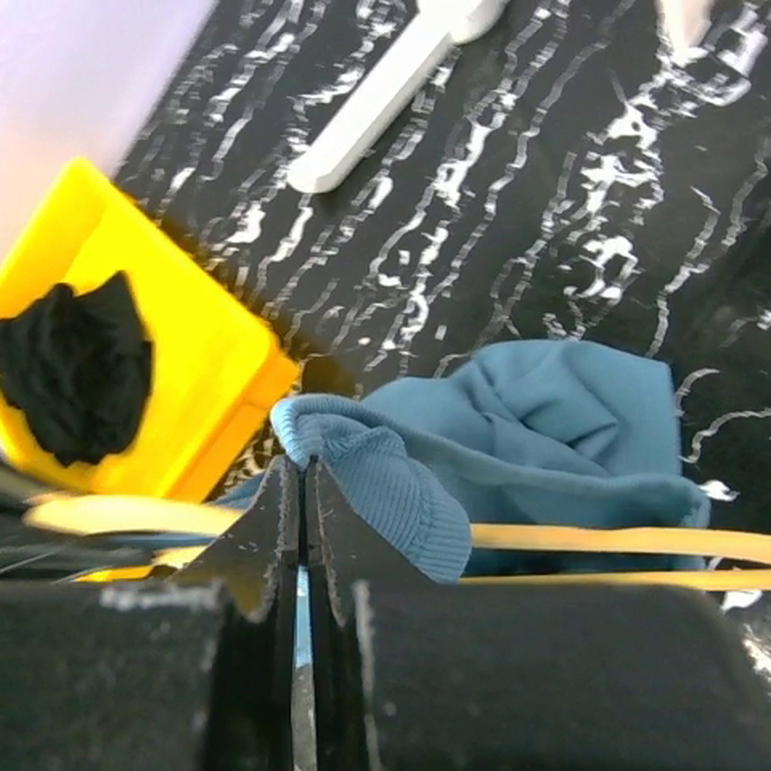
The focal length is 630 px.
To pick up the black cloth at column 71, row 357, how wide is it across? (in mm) 141 mm
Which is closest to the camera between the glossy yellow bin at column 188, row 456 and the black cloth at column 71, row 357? the glossy yellow bin
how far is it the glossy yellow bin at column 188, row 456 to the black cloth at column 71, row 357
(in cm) 18.8 cm
